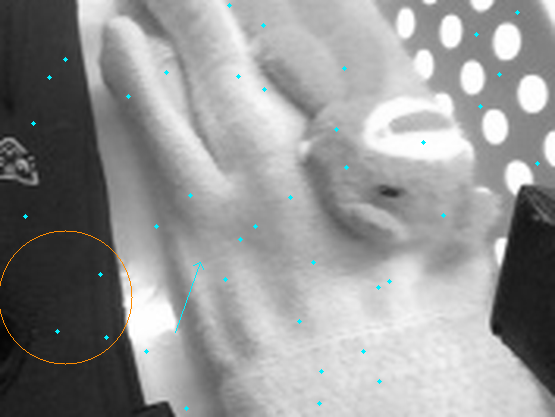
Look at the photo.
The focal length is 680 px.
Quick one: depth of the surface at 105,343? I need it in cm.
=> ~16.8cm
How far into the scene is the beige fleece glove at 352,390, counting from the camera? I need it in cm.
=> ~16.2cm
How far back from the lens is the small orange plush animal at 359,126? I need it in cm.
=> ~16.8cm
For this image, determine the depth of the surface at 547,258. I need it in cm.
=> ~9.6cm
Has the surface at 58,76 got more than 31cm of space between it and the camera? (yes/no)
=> No
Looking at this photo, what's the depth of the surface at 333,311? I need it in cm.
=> ~16.8cm
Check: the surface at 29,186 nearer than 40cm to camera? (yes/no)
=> Yes
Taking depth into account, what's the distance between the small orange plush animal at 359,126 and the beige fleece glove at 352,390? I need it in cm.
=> ~6.2cm
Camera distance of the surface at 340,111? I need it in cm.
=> ~17.5cm
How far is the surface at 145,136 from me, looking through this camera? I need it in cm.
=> ~19.5cm
